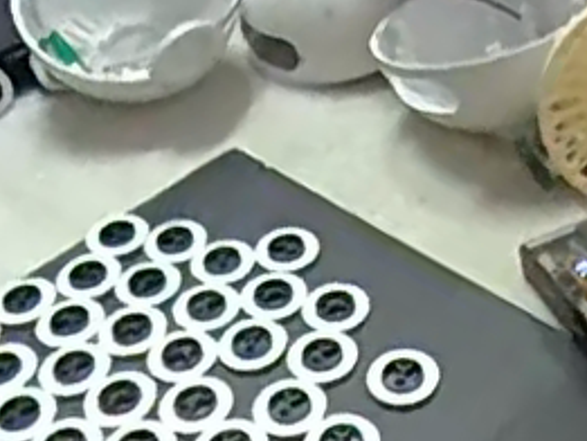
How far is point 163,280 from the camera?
565 mm

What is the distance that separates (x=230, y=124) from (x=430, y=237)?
143mm

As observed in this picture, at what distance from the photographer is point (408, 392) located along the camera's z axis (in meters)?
0.49

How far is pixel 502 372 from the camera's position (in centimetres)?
49.9

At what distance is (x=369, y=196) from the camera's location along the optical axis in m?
0.60

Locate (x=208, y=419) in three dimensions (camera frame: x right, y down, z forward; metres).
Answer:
(-0.033, 0.077, 0.498)

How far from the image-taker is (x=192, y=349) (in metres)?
0.53

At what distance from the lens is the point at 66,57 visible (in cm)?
66.8

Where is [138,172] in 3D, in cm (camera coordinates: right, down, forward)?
(-7.8, -2.5, 64.6)

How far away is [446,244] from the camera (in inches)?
22.34

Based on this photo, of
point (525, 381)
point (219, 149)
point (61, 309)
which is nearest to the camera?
point (525, 381)

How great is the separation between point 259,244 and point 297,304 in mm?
46

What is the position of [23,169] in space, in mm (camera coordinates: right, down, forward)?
(-137, -26, 659)

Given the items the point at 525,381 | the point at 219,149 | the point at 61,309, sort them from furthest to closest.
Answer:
the point at 219,149
the point at 61,309
the point at 525,381

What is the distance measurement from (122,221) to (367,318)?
0.14 metres

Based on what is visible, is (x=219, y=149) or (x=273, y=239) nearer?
(x=273, y=239)

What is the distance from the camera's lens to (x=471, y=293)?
21.37 inches

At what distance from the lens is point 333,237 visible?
0.57 meters

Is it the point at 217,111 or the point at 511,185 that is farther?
the point at 217,111

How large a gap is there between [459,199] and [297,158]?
0.287 ft

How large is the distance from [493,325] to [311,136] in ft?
0.54

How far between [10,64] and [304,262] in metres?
0.23

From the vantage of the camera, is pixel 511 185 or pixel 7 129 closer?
pixel 511 185
